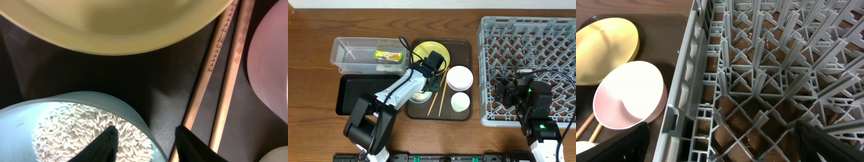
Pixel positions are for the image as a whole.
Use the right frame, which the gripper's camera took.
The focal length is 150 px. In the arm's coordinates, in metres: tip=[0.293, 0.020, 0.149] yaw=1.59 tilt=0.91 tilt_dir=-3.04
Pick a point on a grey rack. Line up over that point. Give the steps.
Grey rack: at (779, 67)
Spot straight below the gripper: (729, 146)
Offset right in the image ≈ 0.097 m
Offset up in the image ≈ 0.132 m
Image right, in the arm's axes = (cos(yaw), sin(yaw)) = (cos(1.59), sin(1.59)) = (-0.019, 1.000)
Image up, in the arm's axes = (-sin(yaw), cos(yaw)) = (-1.000, -0.019)
Move = offset right × image right + offset up × image up = 0.097 × (-0.019, 1.000) + 0.132 × (-1.000, -0.019) = (-0.134, 0.094) m
Goal = tip + move = (0.293, 0.020) + (-0.134, 0.094) = (0.159, 0.114) m
Length of the move = √((-0.134)² + 0.094²) = 0.164 m
Already lined up (within 0.02 m)? 0.164 ≥ 0.02, so no
